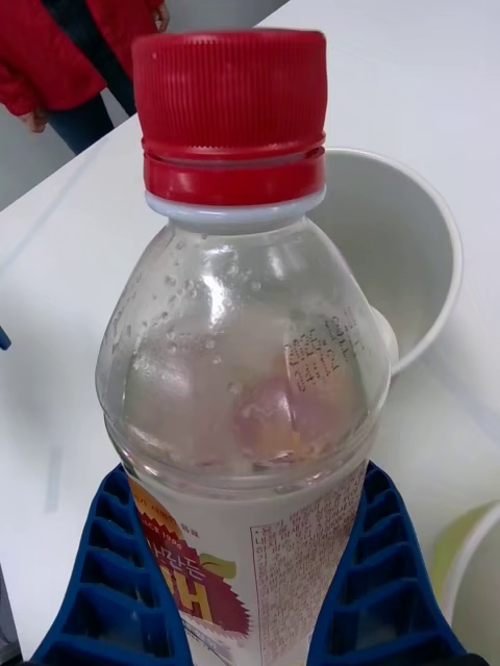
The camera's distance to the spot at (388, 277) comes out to 0.419 metres.
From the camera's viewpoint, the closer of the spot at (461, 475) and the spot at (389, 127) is the spot at (461, 475).
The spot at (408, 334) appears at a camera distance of 0.429 metres.
